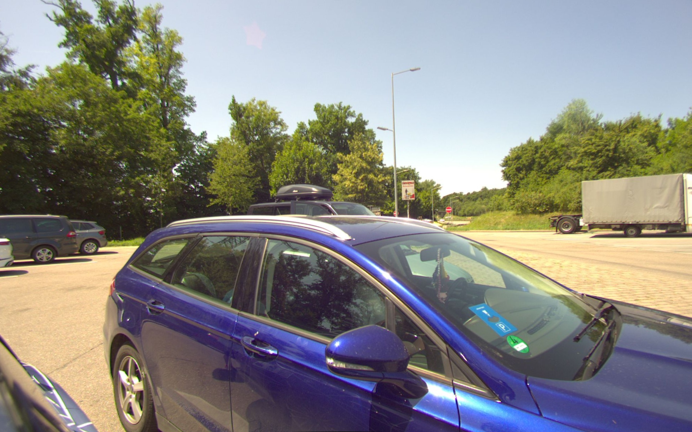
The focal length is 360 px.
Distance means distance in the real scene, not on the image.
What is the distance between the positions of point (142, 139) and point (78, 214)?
23.3ft

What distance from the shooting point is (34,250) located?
1269cm

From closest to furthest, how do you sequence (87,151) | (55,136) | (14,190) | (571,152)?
(14,190), (55,136), (87,151), (571,152)

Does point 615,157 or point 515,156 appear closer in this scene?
point 615,157

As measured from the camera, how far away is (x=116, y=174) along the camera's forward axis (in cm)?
2836

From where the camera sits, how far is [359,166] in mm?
23861

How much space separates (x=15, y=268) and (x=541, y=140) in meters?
54.7

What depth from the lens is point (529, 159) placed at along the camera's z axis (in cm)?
4596

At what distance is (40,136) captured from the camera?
85.4 ft

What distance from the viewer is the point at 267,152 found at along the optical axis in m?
53.1

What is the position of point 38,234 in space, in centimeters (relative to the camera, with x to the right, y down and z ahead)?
(-1055, 68, 1256)

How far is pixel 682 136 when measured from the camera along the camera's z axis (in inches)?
1314

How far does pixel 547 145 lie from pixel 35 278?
54147 mm

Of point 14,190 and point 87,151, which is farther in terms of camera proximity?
point 87,151

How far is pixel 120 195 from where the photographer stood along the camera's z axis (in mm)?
24227

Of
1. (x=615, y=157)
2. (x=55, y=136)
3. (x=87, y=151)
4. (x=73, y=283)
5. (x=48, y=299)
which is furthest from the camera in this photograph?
(x=615, y=157)

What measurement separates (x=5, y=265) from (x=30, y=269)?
4.78 ft

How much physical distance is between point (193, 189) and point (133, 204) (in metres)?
14.6

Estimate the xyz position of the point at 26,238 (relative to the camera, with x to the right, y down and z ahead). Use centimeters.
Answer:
(-1079, 78, 1237)

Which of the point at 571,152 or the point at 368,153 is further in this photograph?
the point at 571,152

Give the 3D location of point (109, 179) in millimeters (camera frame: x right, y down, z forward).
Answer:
(-16244, -2402, 25234)

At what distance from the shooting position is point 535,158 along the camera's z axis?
4495 cm

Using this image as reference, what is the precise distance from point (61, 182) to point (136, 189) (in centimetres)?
473
